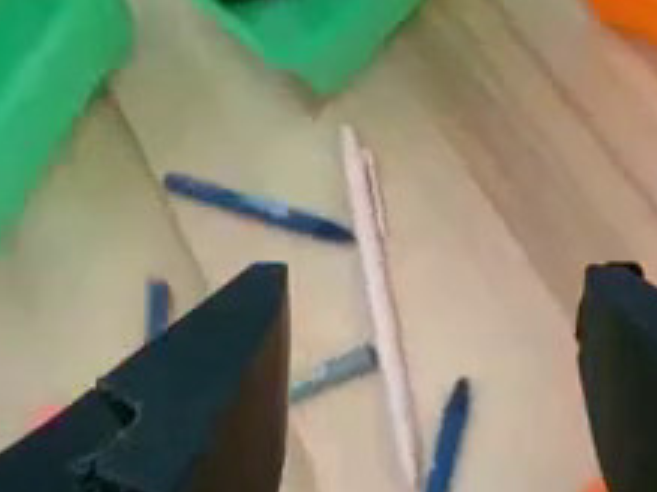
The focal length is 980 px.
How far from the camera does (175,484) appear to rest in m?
0.063

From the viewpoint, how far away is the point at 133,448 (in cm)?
6.7

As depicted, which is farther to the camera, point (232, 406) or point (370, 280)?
point (370, 280)

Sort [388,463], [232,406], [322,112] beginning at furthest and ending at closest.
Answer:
[322,112] > [388,463] > [232,406]

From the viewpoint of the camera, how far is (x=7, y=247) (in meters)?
0.437

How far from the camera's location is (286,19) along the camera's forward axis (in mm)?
436

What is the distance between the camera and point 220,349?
0.083 metres

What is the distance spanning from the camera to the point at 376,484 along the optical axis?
36.3 centimetres

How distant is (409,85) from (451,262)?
8.2 cm

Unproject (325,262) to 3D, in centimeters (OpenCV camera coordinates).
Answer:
(-0.1, 0.6, 39.5)

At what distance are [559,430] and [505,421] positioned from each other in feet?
0.063

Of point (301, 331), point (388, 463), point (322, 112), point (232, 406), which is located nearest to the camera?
point (232, 406)

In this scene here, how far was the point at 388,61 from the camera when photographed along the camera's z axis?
1.372ft

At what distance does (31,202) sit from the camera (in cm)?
44.2

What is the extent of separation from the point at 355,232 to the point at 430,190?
3.5 cm

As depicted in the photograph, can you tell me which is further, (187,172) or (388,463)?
(187,172)

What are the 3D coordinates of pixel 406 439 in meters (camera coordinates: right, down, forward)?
(0.029, 0.069, 0.363)

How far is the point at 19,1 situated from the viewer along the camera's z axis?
477 mm

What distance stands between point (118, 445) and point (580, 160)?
339 millimetres

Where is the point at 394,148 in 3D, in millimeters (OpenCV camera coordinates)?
(28, -41, 405)

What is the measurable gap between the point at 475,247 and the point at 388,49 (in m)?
0.100

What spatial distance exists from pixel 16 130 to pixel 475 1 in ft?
0.668

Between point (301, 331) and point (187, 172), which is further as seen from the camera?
point (187, 172)
